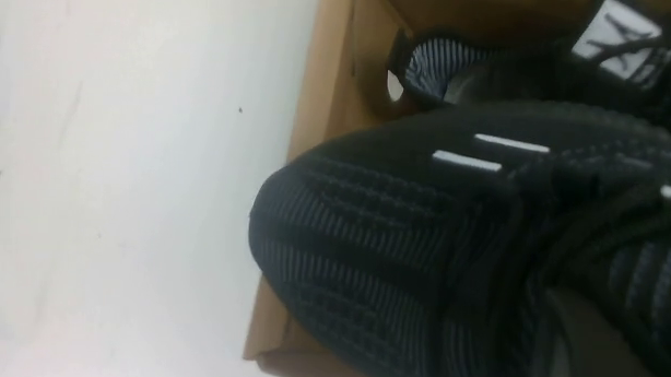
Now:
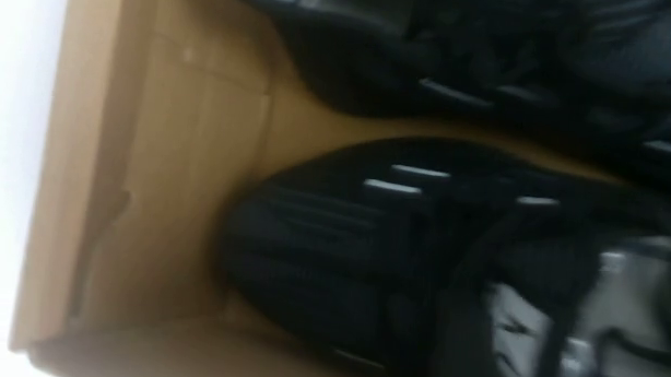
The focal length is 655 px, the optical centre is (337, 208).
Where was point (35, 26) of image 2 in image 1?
[205, 121]
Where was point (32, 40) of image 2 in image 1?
[202, 132]
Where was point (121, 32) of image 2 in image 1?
[325, 121]
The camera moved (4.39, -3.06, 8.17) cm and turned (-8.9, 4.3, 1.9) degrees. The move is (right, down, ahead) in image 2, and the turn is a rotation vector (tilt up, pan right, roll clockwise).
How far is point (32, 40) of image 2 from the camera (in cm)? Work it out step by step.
Match in image 1: (202, 132)
Lens distortion: small
Without the rotation = (202, 132) rotated by (8.9, -4.3, -1.9) degrees = (140, 29)
Shift in x = 140 - 32 = 108 px
Pixels from centre = 140 - 337 = -197 px
Depth = (focal length * move right - pixels from centre * move ahead) / shift = (655 * 4.39 - (-197) * 8.17) / 108 = (2875.45 - (-1609.49)) / 108 = 4484.94 / 108 = 41.5 cm
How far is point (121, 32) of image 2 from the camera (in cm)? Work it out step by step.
Match in image 1: (325, 121)
Lens distortion: small
Without the rotation = (325, 121) rotated by (8.9, -4.3, -1.9) degrees = (270, 15)
Shift in x = 270 - 121 = 149 px
Pixels from centre = 270 - 337 = -67 px
Depth = (focal length * move right - pixels from centre * move ahead) / shift = (655 * 4.39 - (-67) * 8.17) / 149 = (2875.45 - (-547.39)) / 149 = 3422.84 / 149 = 23.0 cm
